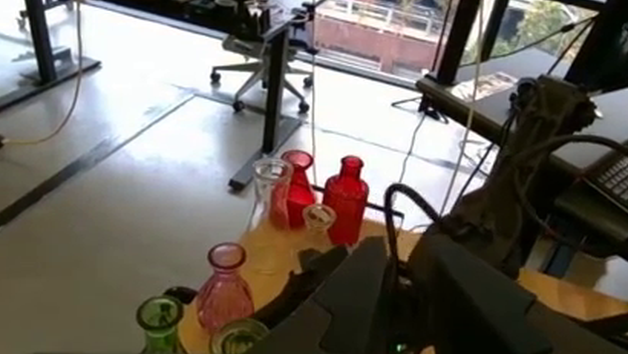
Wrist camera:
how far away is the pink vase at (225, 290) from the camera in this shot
around 0.52 m
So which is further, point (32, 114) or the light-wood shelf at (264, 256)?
point (32, 114)
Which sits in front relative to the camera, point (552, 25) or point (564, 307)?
point (564, 307)
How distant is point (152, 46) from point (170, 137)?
around 1.20 m
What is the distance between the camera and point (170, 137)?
around 2.67 m
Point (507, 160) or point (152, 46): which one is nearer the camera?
point (507, 160)
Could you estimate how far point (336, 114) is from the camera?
around 3.12 m
